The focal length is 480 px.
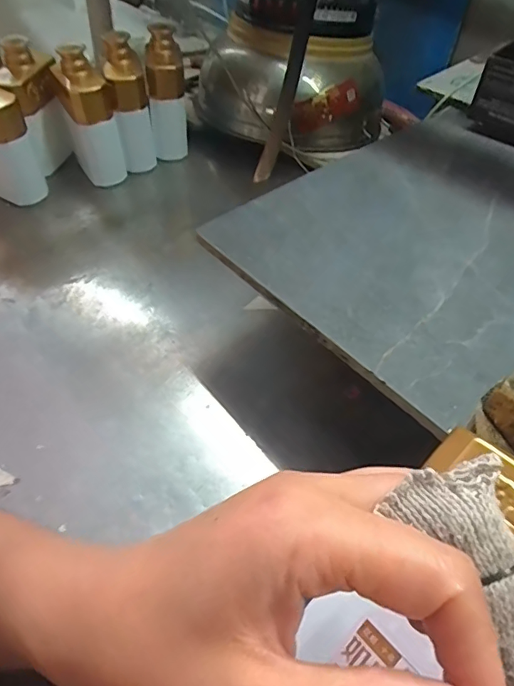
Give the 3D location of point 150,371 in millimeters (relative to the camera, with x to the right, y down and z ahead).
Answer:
(-109, 29, 488)

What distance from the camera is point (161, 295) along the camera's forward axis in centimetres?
55.1

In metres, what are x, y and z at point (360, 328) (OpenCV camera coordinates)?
(0.078, -0.011, 0.361)

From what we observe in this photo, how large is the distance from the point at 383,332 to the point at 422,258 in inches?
3.91

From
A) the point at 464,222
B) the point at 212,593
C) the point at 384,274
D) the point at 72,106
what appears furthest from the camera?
the point at 72,106

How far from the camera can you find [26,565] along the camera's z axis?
17.5 cm

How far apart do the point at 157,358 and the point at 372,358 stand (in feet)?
0.792

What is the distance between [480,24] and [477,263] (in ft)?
1.795

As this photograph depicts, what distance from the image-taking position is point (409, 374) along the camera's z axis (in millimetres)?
335

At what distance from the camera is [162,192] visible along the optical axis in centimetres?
70.3

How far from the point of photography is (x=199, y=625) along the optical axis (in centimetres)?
11.9

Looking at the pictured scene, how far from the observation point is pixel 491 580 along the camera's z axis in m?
0.125

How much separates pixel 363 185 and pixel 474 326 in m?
0.197

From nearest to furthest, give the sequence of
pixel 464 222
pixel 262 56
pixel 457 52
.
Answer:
pixel 464 222, pixel 262 56, pixel 457 52

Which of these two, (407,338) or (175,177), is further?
(175,177)

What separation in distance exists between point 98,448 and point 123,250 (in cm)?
28.6

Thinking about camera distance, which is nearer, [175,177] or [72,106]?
[72,106]

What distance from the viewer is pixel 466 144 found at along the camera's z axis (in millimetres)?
546

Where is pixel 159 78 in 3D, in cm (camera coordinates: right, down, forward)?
(-12.4, -33.8, 60.8)

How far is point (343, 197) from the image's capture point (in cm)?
46.4

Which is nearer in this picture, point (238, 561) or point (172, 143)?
point (238, 561)

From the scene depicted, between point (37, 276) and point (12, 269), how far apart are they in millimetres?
29

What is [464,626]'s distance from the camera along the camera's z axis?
0.112 m
